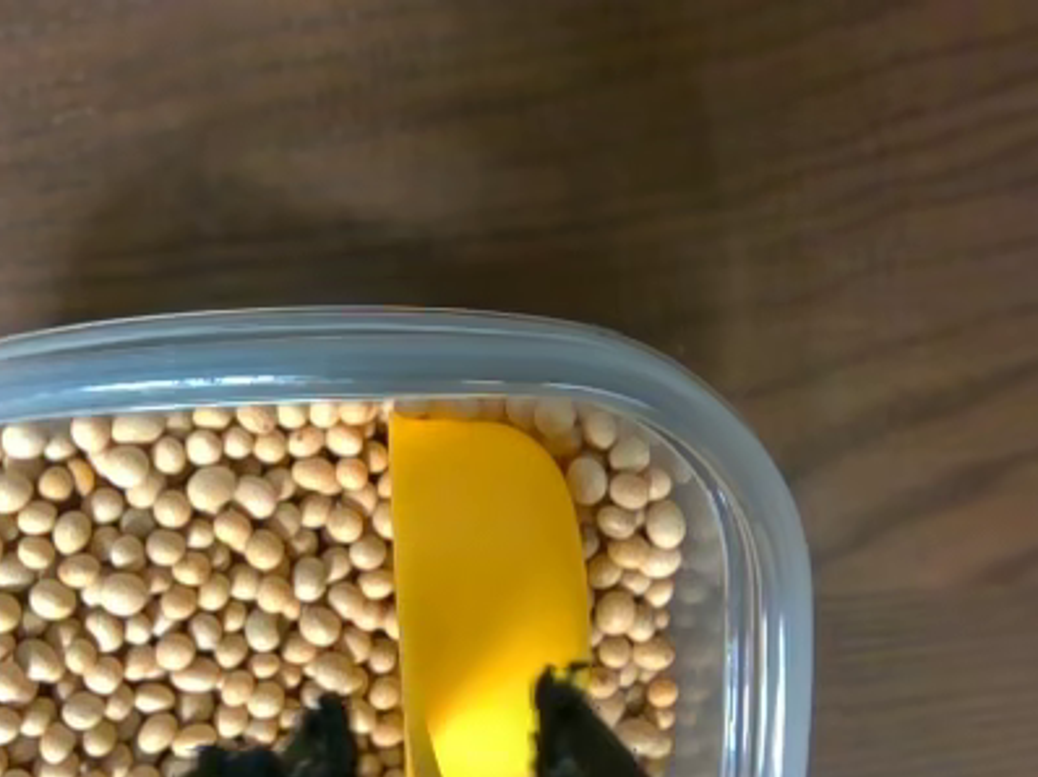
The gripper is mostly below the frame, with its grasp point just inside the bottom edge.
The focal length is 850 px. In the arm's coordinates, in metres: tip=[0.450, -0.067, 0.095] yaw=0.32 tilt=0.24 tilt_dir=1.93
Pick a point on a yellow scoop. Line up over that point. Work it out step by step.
Yellow scoop: at (491, 574)
Going straight down, the gripper lands at: (419, 648)
Offset right in the image ~ 0.011 m
Offset up in the image ~ 0.011 m
Image right, in the arm's axes = (cos(yaw), sin(yaw)) = (cos(0.32), sin(0.32)) = (0.949, 0.315)
Image up, in the arm's axes = (-sin(yaw), cos(yaw)) = (-0.315, 0.949)
Move = offset right * image right + offset up * image up = 0.011 * (0.949, 0.315) + 0.011 * (-0.315, 0.949) = (0.007, 0.014) m
Goal = tip + move = (0.450, -0.067) + (0.007, 0.014) = (0.457, -0.053) m
Distance to move = sqrt(0.007**2 + 0.014**2) = 0.016 m
Lined up before moving (within 0.02 m)? 0.016 < 0.02, so yes
